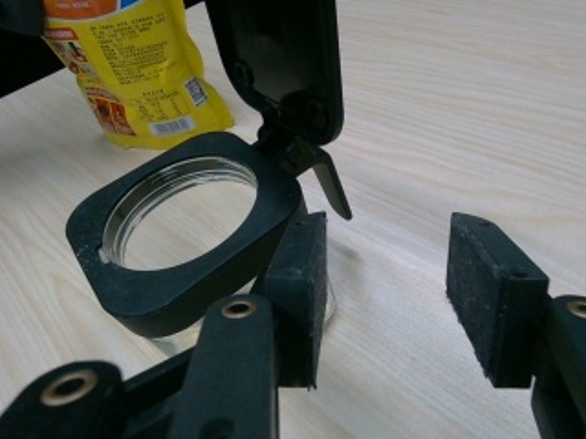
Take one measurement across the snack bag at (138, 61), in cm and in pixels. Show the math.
Real size ≈ 8.9 cm
Edge pixels: (80, 87), (190, 40)
Size in pixels = sqrt((190 - 80)^2 + (87 - 40)^2) = 120 px
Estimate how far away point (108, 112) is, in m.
0.301
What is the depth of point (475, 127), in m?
0.286
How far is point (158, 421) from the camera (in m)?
0.062
